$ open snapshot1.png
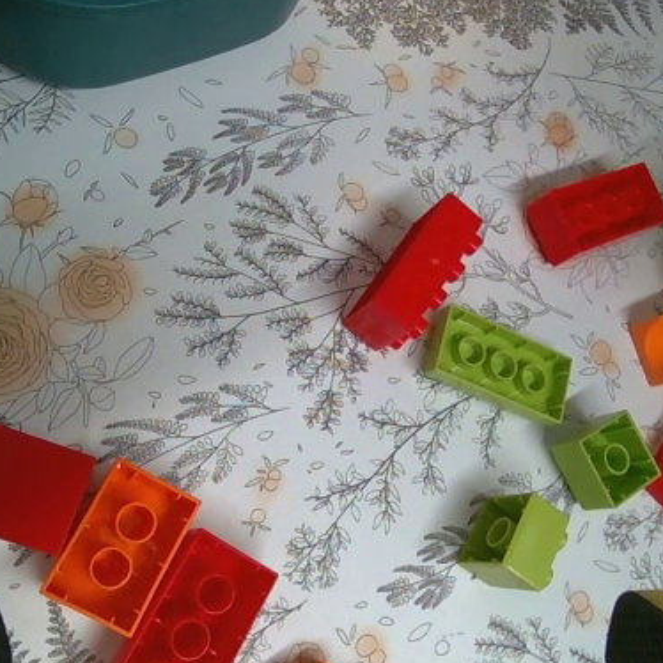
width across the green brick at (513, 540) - 0.04m.
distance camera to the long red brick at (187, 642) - 0.22m.
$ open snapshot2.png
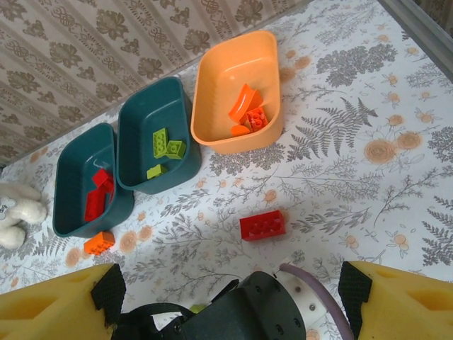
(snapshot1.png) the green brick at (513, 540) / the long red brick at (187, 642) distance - 0.12m.
